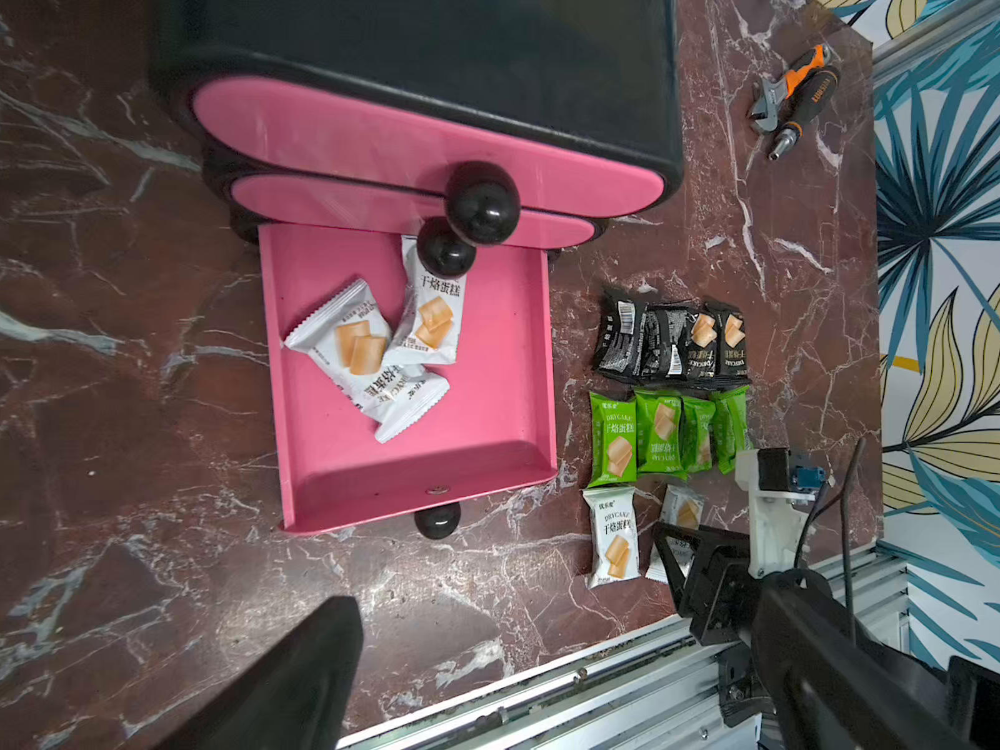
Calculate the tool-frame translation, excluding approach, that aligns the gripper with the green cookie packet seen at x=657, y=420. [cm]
9.3 cm to the right, 12.4 cm down.
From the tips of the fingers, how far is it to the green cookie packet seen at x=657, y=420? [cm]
30.9 cm.
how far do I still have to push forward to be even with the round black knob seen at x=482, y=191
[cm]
11.0 cm.
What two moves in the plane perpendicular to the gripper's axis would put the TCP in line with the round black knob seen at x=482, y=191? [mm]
29 mm to the left, 74 mm up.
